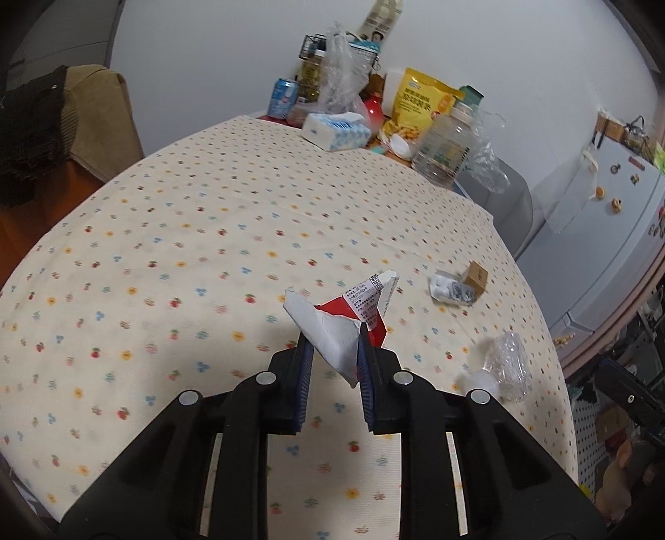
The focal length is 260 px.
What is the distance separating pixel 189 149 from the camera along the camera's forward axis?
0.321 meters

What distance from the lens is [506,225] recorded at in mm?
936

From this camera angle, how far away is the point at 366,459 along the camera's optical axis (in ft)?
0.406

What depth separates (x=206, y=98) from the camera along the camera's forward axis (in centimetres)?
87.1

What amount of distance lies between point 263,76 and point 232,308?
1054 mm

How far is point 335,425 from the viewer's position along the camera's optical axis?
136mm

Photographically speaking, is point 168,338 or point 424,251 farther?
point 424,251

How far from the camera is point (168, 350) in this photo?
131mm

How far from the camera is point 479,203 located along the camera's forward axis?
0.943 m

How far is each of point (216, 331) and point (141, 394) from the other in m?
0.068

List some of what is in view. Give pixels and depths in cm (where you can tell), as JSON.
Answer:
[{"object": "torn red-and-white wrapper", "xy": [333, 328], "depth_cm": 11.0}, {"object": "tissue box", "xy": [335, 131], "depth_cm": 45.1}, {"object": "yellow snack bag", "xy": [420, 104], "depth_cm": 65.8}, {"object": "flowered tablecloth", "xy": [187, 258], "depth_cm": 18.8}, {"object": "bottle", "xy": [505, 370], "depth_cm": 16.4}, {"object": "large clear jar", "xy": [443, 146]}]

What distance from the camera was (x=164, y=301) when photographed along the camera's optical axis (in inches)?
6.02

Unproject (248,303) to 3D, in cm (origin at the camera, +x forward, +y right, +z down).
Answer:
(18.0, -6.2, 2.7)

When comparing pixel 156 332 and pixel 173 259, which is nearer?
pixel 156 332

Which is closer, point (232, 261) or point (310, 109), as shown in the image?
point (232, 261)

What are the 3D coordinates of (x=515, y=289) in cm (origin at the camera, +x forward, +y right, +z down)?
(35.0, 31.0, 4.0)

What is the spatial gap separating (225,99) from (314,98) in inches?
21.41

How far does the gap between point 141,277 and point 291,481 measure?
6.90 inches
